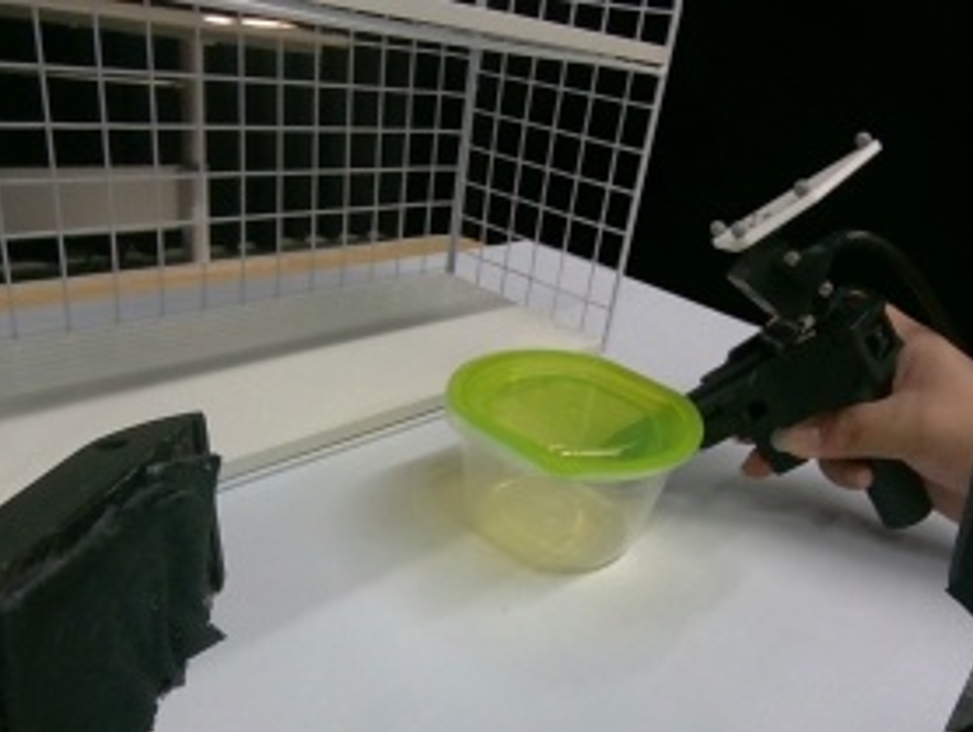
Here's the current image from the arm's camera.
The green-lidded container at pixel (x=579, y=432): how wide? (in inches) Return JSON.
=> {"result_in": 4}
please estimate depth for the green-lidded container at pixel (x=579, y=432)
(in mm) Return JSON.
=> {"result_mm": 359}
